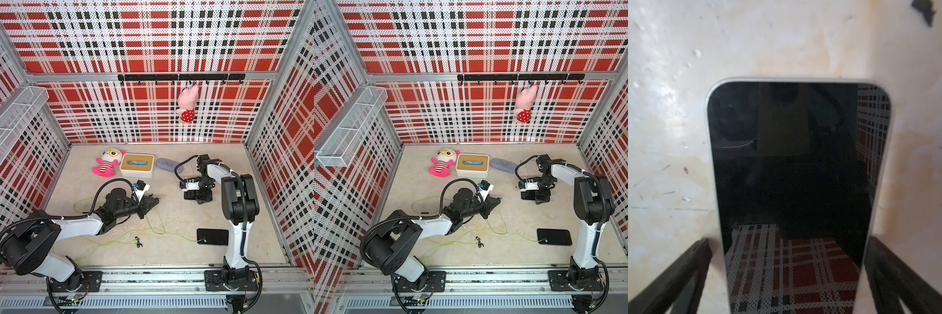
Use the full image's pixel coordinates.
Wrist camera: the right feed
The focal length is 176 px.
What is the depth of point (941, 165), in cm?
8.3
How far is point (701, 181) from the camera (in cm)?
8.5
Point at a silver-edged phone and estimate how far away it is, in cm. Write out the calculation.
Pixel: (796, 163)
Endpoints: (717, 196), (876, 196)
Span in the image = 876 - 717 = 159 px
Real span ≈ 7.8 cm
Distance from the camera = focal length * real span / span in the image = 176 * 7.8 / 159 = 8.6 cm
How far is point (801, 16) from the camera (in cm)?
6.3
